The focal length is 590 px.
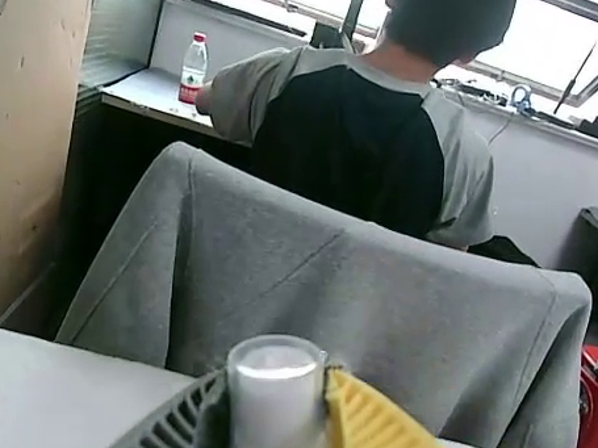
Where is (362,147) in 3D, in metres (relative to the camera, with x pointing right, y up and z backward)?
(0.097, 0.117, -0.917)

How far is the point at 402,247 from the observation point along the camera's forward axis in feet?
1.837

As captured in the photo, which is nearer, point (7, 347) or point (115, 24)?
point (7, 347)

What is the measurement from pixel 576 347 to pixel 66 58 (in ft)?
3.631

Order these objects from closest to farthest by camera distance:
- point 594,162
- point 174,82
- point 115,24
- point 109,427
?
1. point 109,427
2. point 115,24
3. point 174,82
4. point 594,162

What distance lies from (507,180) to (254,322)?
2.202 m

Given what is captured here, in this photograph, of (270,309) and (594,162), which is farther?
(594,162)

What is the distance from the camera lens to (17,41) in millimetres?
1035

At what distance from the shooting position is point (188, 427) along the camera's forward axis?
98mm

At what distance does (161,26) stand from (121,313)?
188.2 centimetres

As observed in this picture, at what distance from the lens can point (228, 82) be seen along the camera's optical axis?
106.7 centimetres

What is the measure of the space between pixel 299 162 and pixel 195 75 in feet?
3.234

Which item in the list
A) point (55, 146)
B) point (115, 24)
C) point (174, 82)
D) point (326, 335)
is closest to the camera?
point (326, 335)

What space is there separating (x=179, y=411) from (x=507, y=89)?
2644 millimetres

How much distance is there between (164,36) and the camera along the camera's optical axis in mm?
2277

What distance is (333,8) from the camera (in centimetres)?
230.0

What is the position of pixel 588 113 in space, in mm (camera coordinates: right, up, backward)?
(1220, 464, -2541)

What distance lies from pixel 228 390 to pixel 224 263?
0.473 meters

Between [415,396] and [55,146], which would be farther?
[55,146]

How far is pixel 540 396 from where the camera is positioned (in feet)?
2.091

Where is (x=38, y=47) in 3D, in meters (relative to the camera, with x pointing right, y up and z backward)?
(-0.479, 0.323, -1.118)

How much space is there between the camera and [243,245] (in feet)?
1.881

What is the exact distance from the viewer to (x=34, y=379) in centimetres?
50.6
